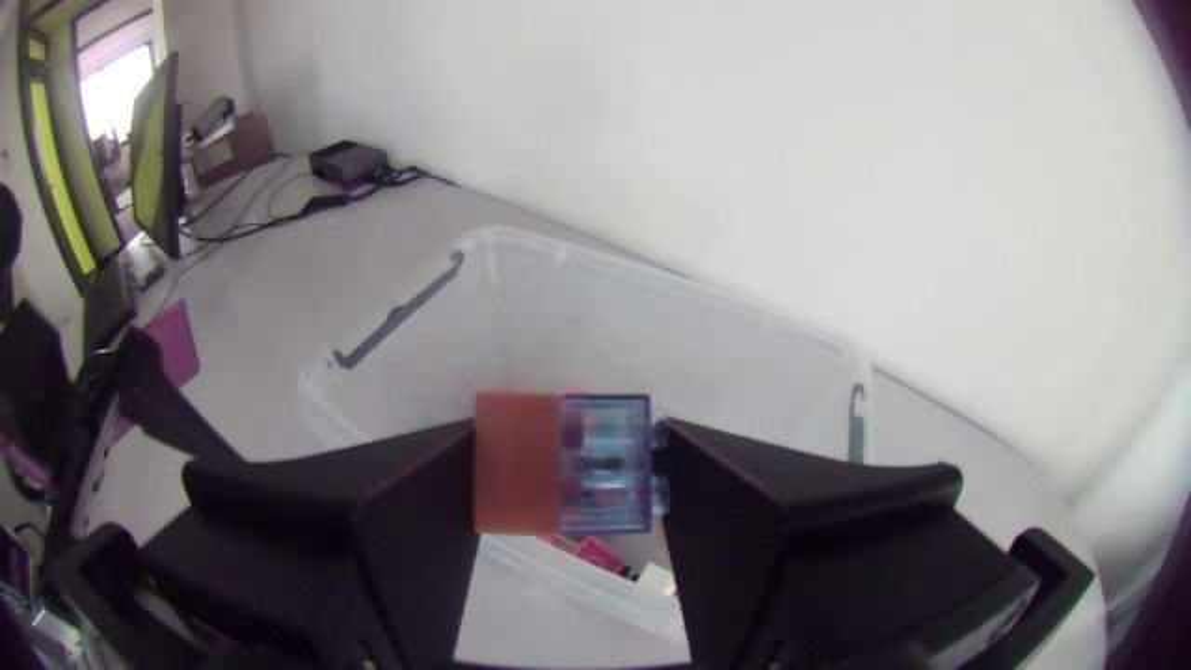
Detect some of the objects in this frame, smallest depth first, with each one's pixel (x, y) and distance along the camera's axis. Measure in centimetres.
clear plastic bin: [499, 308], 32.6 cm
small black box: [341, 162], 77.7 cm

